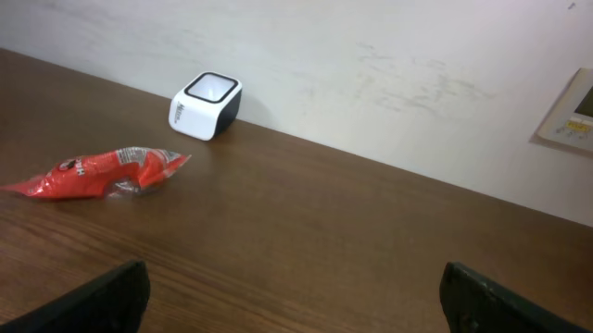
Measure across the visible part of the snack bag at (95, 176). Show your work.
Actual size ≈ 4.7 cm
Edge pixels: (93, 155), (97, 196)
Size in the image = √((97 − 93)² + (196 − 155)²) = 41 px
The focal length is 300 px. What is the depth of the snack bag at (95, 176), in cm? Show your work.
Depth = focal length × actual size ÷ size in the image = 300 × 4.7 ÷ 41 = 34.4 cm
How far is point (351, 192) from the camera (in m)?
0.49
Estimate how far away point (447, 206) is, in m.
0.53
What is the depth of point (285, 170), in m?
0.51
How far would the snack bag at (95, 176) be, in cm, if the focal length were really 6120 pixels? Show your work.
Depth = focal length × actual size ÷ size in the image = 6120 × 4.7 ÷ 41 = 701.6 cm
